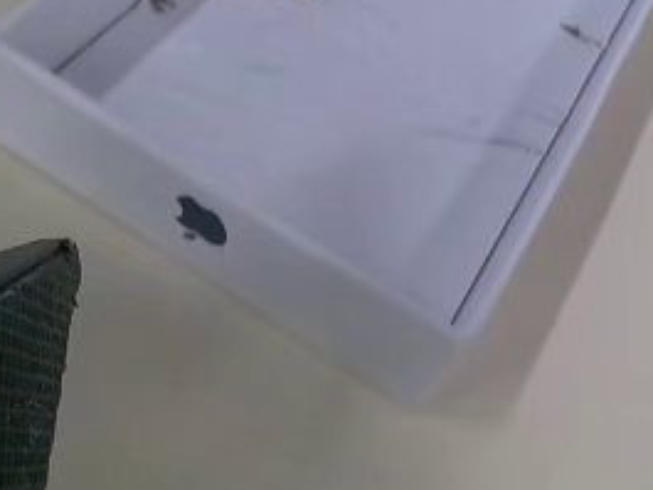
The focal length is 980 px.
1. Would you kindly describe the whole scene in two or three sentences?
An open, shallow white box with a dark apple-shaped logo on its side rests on a pale surface. Its inside looks empty apart from some dark marks or scuffs. A dark, ridged gripper finger shows at the left edge of the picture.
2. Which one is less deep in the scene, the lid near (x=346, y=107) or the surface at (x=166, y=230)?
the surface at (x=166, y=230)
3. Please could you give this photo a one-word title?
Packaging
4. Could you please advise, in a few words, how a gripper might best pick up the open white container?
Pinch one of its thin side walls.
